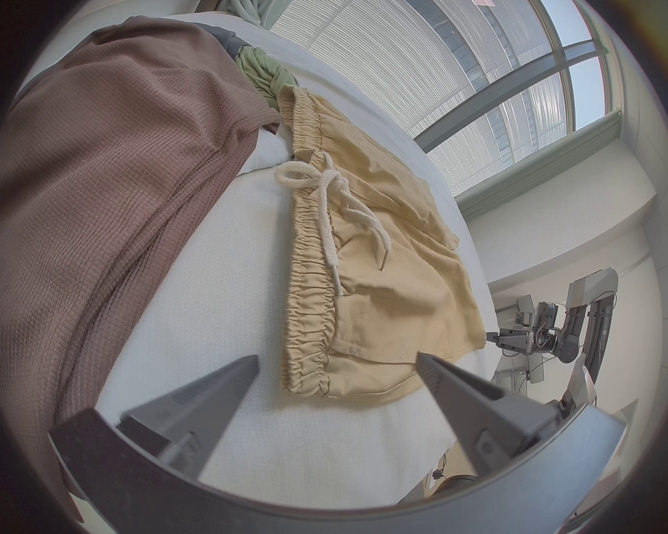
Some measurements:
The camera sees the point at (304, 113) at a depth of 155 mm.
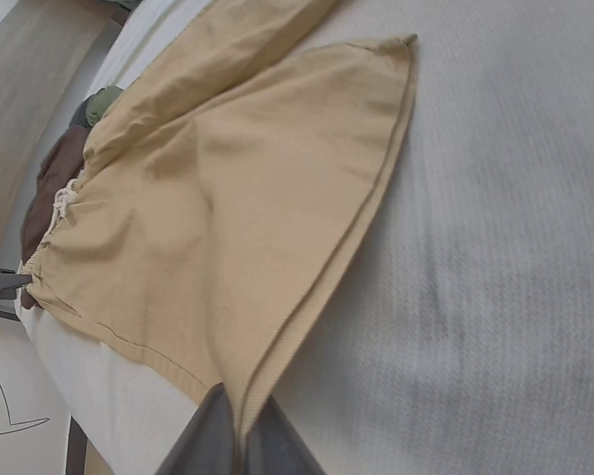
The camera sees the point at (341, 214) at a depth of 114 mm.
